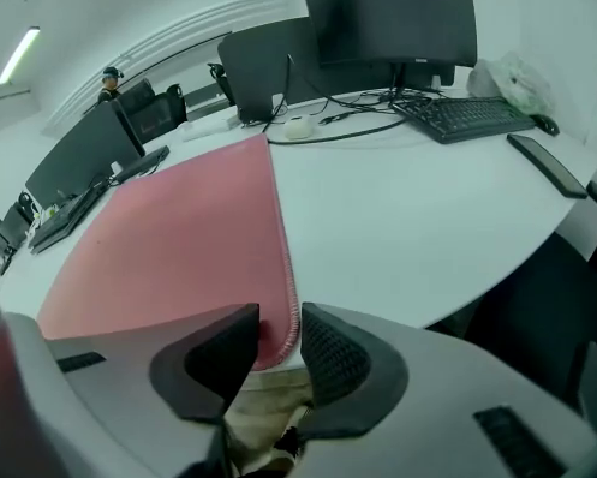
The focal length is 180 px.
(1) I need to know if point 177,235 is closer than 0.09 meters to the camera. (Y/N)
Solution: N
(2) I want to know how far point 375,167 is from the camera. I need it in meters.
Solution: Around 0.211 meters
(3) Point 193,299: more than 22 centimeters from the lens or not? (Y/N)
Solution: N
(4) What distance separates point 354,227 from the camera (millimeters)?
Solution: Around 160 millimeters
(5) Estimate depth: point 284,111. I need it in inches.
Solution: Around 17.3 inches
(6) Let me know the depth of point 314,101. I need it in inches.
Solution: Around 17.8 inches
